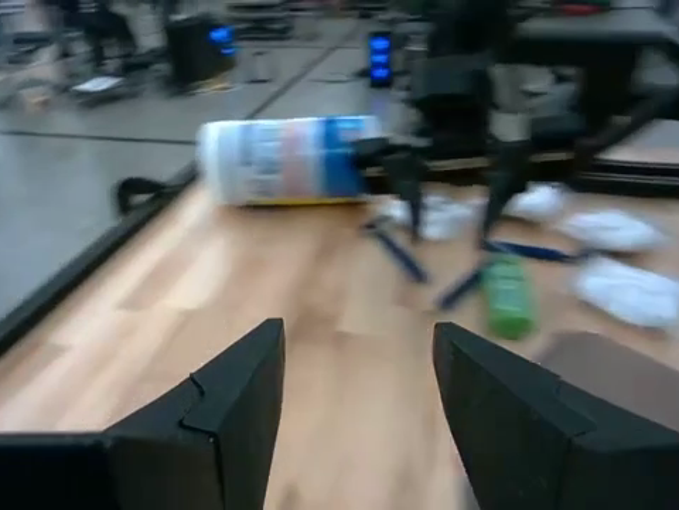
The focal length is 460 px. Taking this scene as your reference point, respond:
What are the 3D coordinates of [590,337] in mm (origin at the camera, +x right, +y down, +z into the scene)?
(150, 50, 280)

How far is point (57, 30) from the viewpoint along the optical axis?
3.684 meters

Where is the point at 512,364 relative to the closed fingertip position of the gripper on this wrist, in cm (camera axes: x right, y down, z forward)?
(2.6, -0.1, -2.8)

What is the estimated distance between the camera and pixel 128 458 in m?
0.037

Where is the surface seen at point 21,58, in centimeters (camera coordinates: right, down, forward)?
(-267.1, -164.7, 370.0)

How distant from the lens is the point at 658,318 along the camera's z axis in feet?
1.282

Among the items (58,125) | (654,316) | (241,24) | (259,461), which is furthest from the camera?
(241,24)

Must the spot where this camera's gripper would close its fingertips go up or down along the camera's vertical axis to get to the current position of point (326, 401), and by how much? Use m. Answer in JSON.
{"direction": "down", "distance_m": 0.089}

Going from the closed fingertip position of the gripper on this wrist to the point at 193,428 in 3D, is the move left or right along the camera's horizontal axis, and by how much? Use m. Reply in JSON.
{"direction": "left", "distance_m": 0.024}

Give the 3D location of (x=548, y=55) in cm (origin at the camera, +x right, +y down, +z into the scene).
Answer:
(38.1, -36.4, 85.5)

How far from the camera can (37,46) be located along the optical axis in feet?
12.072

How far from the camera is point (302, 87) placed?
4.160 metres

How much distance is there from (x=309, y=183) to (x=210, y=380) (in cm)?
48.4

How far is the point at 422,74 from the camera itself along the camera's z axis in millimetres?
355

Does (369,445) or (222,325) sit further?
(222,325)

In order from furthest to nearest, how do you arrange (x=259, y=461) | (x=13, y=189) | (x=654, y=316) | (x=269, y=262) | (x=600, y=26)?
(x=13, y=189) > (x=600, y=26) > (x=269, y=262) > (x=654, y=316) > (x=259, y=461)

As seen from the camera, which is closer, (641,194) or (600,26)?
(641,194)

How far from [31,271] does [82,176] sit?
983 mm

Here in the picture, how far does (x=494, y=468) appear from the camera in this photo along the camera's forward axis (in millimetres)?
79

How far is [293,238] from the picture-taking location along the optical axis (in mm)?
530

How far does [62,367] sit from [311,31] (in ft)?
19.589

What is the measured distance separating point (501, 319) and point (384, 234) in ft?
0.592

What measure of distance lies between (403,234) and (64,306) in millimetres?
363

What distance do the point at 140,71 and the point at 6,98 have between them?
4.073 ft

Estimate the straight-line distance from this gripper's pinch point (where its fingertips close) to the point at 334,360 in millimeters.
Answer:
272

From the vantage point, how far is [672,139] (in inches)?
30.66

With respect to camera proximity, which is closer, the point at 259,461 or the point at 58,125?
the point at 259,461
